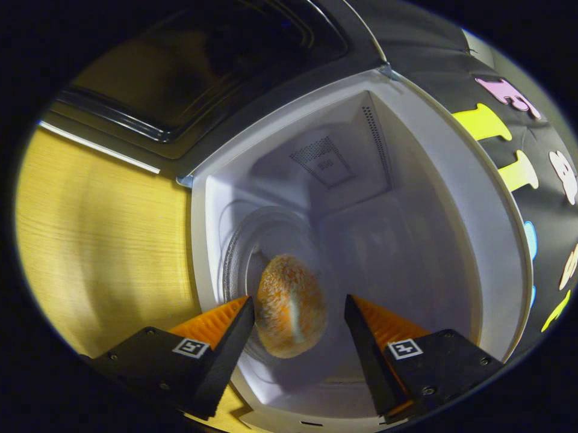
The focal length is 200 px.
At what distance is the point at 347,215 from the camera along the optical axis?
33.2cm

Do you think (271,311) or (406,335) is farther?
(271,311)

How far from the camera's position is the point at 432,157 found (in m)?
0.073

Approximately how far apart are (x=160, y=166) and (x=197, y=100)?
3.38 inches

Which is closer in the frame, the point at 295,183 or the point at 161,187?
the point at 161,187

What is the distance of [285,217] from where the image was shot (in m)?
0.258

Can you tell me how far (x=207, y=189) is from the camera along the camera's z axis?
0.176m

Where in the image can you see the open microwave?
(494, 240)

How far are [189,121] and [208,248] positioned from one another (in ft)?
0.415

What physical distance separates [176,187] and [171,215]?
0.129ft

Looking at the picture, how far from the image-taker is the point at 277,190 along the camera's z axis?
0.794 ft

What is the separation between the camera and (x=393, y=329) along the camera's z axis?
79 millimetres

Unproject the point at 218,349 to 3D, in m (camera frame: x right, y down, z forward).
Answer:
(-0.037, 0.074, 0.070)

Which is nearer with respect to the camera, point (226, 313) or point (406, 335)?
point (406, 335)

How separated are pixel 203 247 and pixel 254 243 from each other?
0.058m

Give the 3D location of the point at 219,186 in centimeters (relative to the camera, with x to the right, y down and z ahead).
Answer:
(-7.1, -3.5, 18.6)

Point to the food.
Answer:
(289, 305)

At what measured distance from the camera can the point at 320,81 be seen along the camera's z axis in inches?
4.30

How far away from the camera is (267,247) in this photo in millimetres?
214
